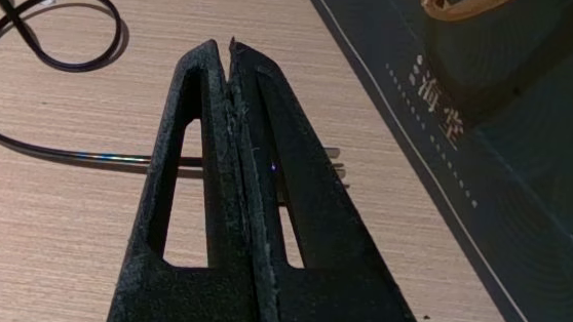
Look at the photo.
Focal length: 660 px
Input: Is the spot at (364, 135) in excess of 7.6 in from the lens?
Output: yes
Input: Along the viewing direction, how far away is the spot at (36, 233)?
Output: roughly 27.7 cm
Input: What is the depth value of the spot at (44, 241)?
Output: roughly 27.6 cm
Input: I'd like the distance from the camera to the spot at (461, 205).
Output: roughly 31.0 cm
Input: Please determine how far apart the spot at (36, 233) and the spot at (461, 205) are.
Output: roughly 18.5 cm
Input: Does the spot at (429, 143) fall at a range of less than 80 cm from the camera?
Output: yes
